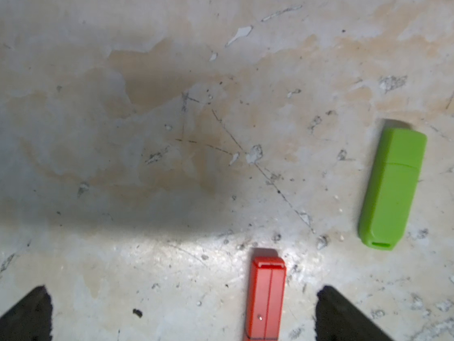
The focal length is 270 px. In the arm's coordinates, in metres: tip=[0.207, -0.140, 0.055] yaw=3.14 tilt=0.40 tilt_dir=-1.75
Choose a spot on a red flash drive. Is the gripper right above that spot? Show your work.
Red flash drive: at (267, 268)
Going straight down, the gripper lands at: (187, 240)
Offset right in the image ≈ 0.040 m
Offset up in the image ≈ -0.012 m
Image right, in the arm's axes = (cos(yaw), sin(yaw)) = (cos(3.14), sin(3.14)) = (-1.000, 0.002)
Image up, in the arm's axes = (-sin(yaw), cos(yaw)) = (-0.002, -1.000)
Move = offset right × image right + offset up × image up = 0.040 × (-1.000, 0.002) + (-0.012) × (-0.002, -1.000) = (-0.040, 0.012) m
Target = tip + move = (0.207, -0.140) + (-0.040, 0.012) = (0.167, -0.128) m
Length of the move = √((-0.040)² + 0.012²) = 0.042 m
Lined up (within 0.02 m)? 0.042 ≥ 0.02, so no
